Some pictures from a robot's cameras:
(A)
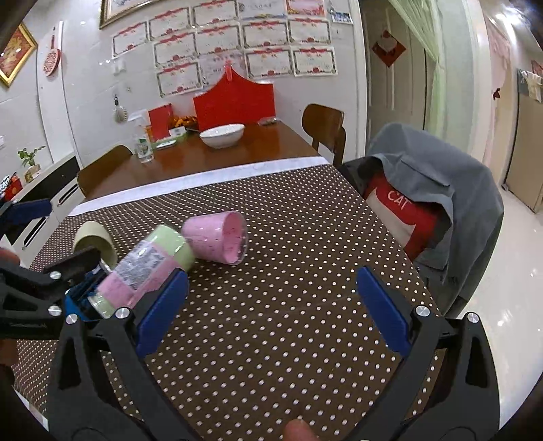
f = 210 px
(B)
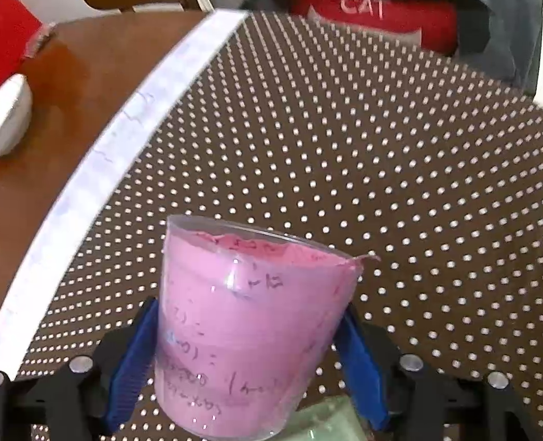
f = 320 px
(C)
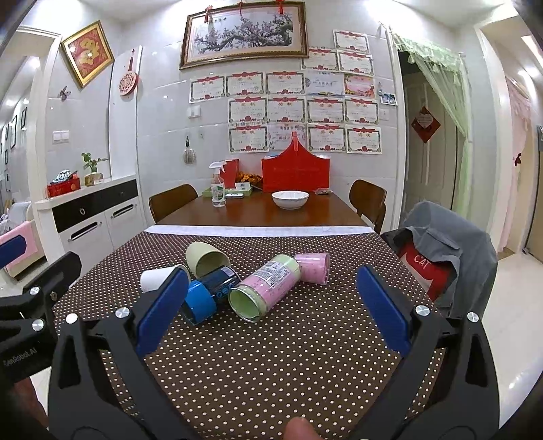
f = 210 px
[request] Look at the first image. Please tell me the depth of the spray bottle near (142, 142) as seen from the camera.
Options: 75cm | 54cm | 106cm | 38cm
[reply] 75cm
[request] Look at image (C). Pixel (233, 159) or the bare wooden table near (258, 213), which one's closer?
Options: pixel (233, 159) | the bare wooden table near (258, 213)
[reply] the bare wooden table near (258, 213)
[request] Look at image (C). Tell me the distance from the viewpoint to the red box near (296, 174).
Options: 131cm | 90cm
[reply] 131cm
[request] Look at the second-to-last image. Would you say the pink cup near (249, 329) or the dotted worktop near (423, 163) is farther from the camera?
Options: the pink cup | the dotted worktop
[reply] the dotted worktop
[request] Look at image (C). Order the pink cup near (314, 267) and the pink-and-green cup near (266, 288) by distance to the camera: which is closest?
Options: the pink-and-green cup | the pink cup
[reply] the pink-and-green cup
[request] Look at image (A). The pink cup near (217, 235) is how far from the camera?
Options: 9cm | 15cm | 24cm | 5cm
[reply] 24cm
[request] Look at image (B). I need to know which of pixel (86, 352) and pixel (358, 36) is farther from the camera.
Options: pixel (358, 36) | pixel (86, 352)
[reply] pixel (358, 36)
